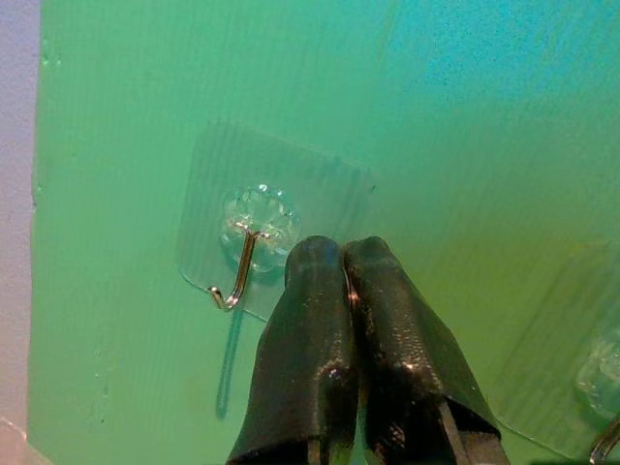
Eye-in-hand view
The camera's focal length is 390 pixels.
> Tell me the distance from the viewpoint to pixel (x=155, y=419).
15.9 cm
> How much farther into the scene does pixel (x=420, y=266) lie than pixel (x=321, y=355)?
4.5 cm
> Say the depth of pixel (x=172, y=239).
13.4 cm
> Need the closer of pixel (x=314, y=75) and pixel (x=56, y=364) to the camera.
Pixel (x=314, y=75)
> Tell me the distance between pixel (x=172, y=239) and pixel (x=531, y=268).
10.8 cm
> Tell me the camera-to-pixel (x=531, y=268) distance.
9.6 cm
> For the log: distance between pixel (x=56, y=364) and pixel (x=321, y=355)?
16.9 cm
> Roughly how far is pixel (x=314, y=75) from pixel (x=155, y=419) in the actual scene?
14.6 cm
